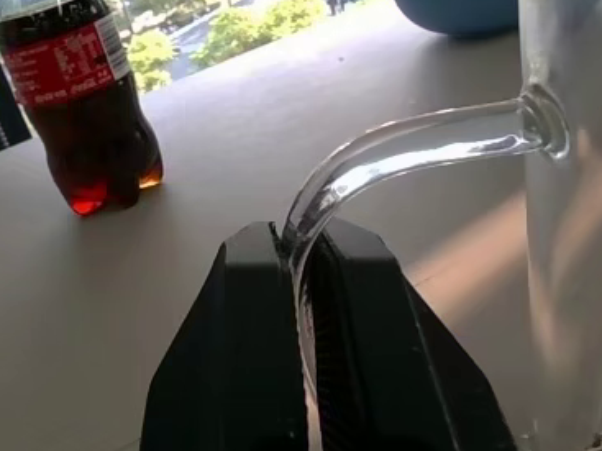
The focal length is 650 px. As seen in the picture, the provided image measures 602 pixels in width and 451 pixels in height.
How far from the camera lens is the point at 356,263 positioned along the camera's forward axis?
8.0cm

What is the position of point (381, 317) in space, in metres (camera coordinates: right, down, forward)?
(0.009, 0.010, 0.072)

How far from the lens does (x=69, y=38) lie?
0.302 meters

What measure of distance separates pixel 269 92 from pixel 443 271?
278 millimetres

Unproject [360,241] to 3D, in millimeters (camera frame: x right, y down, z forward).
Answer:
(7, 2, 85)

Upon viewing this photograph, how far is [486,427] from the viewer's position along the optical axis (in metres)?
0.065

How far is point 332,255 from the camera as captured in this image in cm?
8.2

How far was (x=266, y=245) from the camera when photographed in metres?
0.085

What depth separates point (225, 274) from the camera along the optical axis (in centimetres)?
7.8

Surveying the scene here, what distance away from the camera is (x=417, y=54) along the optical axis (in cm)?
45.6

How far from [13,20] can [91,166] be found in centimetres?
8.2

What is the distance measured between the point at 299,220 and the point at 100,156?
261mm

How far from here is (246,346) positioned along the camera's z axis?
6.7 centimetres

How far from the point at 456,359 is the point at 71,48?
285mm

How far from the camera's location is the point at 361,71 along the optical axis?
1.474ft

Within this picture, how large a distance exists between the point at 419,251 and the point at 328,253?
14.8 centimetres

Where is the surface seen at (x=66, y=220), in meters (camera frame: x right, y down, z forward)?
(-0.123, -0.002, 0.329)
